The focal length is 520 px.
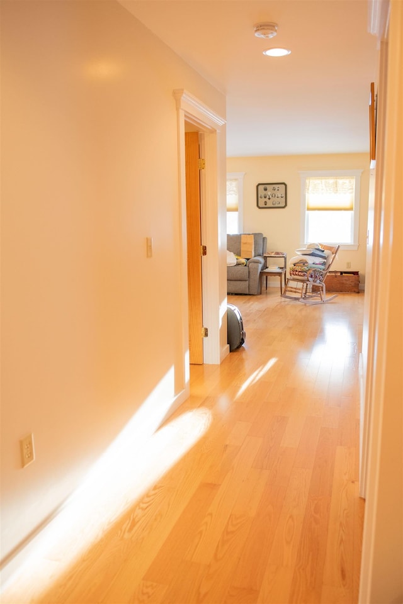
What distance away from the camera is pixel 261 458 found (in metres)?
2.81

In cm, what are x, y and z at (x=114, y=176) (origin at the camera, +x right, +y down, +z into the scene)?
(-42, -61, 253)

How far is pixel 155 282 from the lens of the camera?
3080mm

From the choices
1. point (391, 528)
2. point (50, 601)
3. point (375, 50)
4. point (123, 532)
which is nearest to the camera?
point (391, 528)

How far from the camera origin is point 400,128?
1.35m

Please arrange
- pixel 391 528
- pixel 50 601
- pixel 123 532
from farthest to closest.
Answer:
pixel 123 532, pixel 50 601, pixel 391 528

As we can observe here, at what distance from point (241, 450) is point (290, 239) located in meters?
6.86

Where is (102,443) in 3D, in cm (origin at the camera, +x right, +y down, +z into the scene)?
(-48, 69, 254)

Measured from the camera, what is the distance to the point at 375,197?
2094 mm

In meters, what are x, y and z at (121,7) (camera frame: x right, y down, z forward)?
(-0.39, -1.43, 2.54)

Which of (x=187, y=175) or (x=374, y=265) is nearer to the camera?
(x=374, y=265)

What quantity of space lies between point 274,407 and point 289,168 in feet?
21.0

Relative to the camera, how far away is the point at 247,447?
2.95 metres

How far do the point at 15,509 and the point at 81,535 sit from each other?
0.35 m

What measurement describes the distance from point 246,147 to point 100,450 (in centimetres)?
623

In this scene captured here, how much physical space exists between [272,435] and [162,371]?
0.77 m

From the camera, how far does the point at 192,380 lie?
4133mm

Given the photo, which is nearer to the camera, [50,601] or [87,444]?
[50,601]

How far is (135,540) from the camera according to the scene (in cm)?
210

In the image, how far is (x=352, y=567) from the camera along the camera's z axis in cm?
193

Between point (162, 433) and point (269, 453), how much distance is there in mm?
679

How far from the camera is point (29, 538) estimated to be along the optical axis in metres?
1.98

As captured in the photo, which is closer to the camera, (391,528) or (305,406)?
(391,528)
